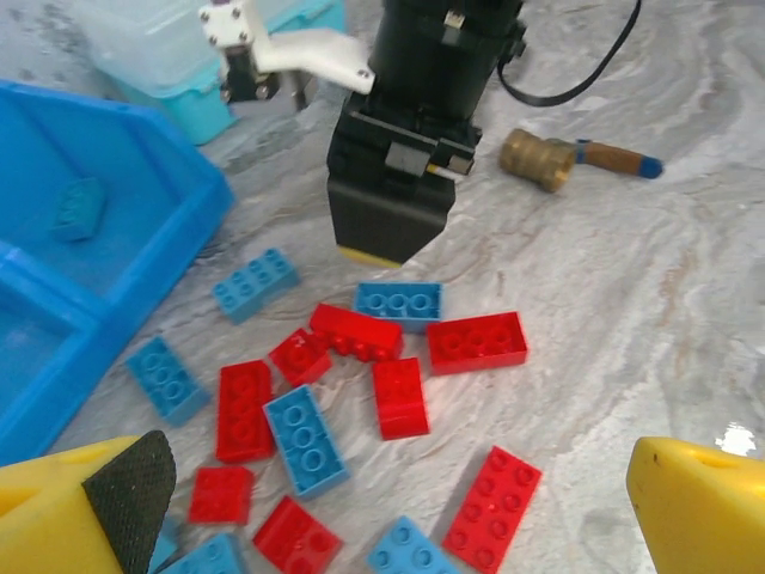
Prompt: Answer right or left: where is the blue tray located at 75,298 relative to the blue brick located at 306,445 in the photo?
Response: left

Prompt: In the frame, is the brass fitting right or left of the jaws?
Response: right

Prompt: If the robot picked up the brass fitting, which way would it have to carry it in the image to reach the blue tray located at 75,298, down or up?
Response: down

